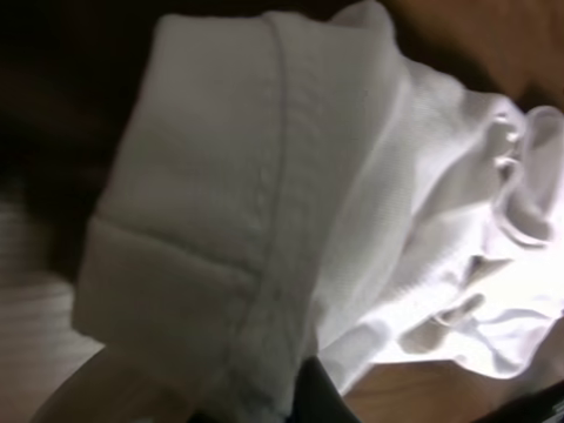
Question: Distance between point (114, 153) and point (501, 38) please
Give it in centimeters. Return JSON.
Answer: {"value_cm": 18.0}

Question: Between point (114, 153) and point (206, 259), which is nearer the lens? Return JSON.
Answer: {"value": "point (206, 259)"}

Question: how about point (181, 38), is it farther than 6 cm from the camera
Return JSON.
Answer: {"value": true}

